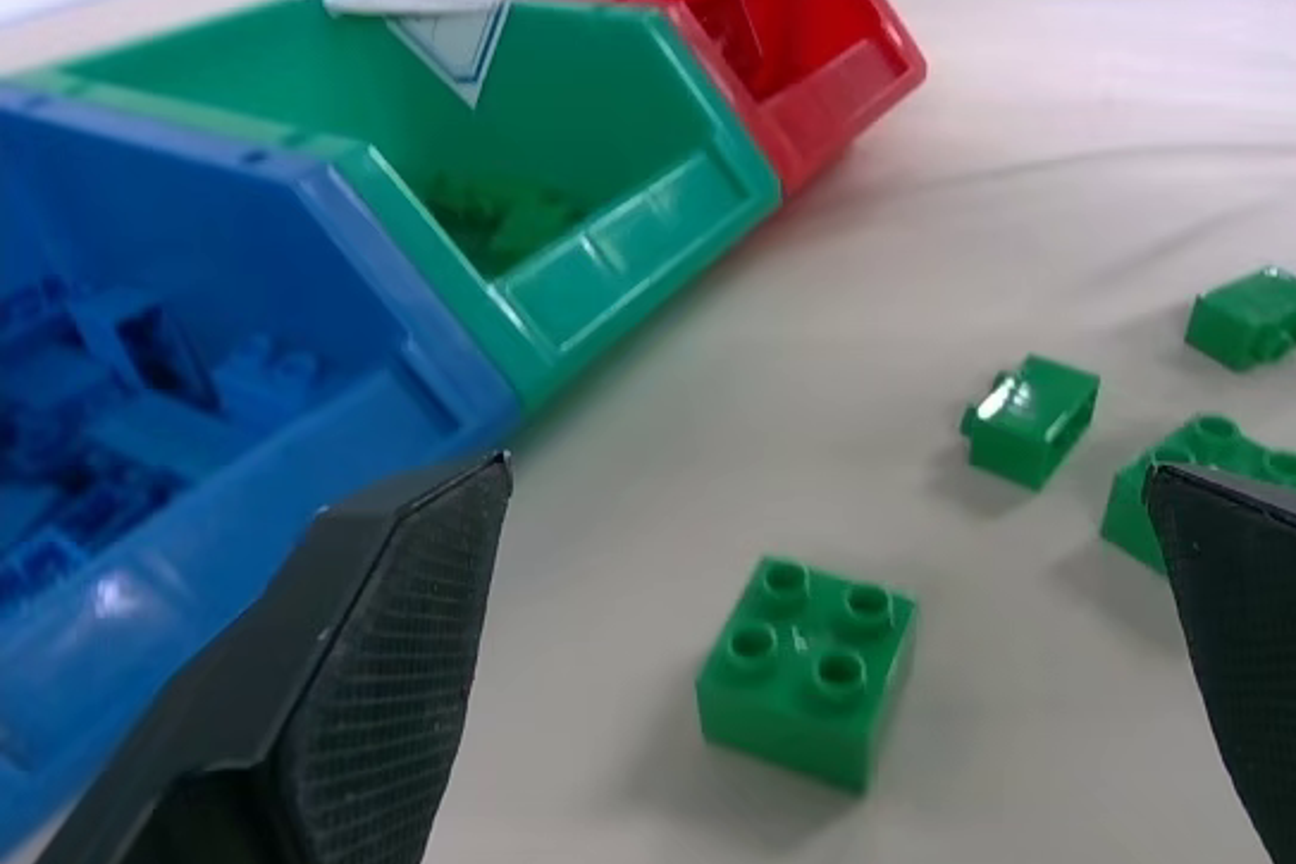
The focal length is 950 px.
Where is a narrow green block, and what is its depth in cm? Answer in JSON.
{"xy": [1027, 426], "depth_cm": 21.9}
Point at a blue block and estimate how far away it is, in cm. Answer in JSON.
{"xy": [373, 404], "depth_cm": 18.4}
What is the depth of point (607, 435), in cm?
24.6
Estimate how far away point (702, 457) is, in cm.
23.7
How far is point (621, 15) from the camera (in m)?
0.280
